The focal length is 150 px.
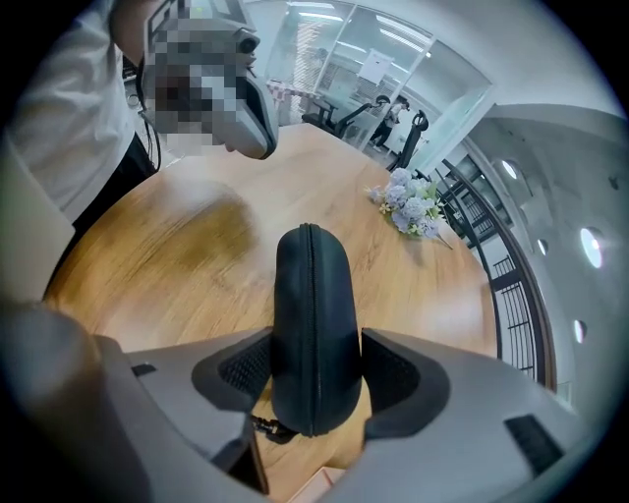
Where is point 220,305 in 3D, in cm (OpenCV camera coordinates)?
(-9.0, 4.7, 12.0)

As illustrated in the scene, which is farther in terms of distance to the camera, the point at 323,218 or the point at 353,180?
the point at 353,180

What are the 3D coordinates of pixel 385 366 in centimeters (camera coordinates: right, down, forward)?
(3.9, 6.4, 6.8)

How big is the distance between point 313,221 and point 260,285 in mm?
112

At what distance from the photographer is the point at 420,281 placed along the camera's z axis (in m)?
0.231

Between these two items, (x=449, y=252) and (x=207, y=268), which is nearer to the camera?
(x=207, y=268)

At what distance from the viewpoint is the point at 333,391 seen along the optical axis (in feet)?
0.239

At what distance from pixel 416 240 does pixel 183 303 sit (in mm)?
395

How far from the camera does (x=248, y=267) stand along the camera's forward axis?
146 millimetres

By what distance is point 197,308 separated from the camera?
0.110 meters

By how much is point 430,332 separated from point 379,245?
0.557 ft

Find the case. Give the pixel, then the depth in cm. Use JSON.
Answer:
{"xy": [313, 325], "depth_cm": 9.4}

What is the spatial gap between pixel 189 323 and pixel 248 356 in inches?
3.43

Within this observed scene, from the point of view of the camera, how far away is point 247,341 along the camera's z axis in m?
0.075

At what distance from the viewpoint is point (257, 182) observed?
0.673ft

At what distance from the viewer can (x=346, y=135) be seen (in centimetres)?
191.8

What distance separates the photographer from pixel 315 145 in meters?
0.336

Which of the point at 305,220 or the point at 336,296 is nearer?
the point at 336,296
